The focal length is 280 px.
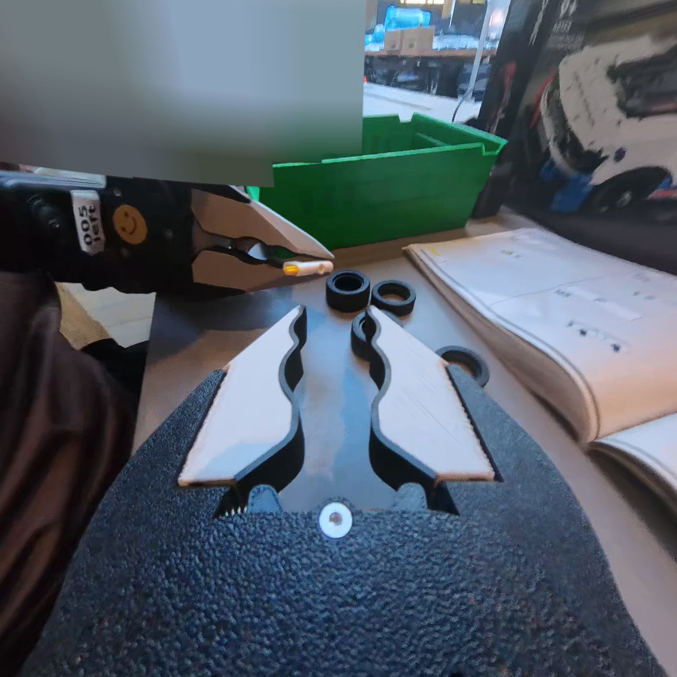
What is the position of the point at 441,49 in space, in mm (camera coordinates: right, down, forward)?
(829, -2315, 2275)

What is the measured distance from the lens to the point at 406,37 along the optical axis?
2.36 meters

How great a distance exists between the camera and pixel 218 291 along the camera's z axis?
0.21 metres

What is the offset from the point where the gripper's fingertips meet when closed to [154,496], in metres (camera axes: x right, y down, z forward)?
(-0.038, 0.047, -0.094)

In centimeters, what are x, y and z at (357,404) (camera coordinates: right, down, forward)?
(1.4, 4.8, 20.8)

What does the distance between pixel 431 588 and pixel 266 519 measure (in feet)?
0.10

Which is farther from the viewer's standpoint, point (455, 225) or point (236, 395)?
point (455, 225)

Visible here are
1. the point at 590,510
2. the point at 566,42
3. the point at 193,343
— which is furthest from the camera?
the point at 566,42

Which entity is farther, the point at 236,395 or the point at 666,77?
the point at 666,77

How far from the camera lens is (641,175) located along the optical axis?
0.953 ft

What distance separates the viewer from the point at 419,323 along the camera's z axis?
0.27 metres

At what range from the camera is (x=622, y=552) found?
0.481 ft

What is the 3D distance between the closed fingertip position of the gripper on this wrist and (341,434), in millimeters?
88

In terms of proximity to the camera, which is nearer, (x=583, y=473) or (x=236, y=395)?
(x=236, y=395)

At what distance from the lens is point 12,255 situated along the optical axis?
0.14 m

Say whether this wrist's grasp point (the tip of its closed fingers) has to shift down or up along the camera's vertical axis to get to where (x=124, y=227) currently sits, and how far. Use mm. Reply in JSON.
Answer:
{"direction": "up", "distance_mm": 65}

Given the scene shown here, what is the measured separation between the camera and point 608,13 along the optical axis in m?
0.28

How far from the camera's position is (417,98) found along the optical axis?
2.756 ft

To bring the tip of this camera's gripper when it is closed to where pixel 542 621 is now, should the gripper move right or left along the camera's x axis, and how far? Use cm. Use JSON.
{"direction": "right", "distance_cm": 3.0}

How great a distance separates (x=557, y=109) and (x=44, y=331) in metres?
0.58

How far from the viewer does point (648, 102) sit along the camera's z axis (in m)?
0.27

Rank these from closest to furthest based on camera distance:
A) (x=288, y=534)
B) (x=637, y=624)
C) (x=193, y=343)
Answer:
(x=288, y=534) < (x=637, y=624) < (x=193, y=343)

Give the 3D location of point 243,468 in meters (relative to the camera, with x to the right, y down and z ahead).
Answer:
(-0.021, 0.029, 0.064)

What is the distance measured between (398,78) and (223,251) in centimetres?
386.9

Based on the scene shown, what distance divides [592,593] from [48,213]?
245mm

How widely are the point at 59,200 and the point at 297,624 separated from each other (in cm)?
22.2

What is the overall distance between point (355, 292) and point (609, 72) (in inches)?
13.94
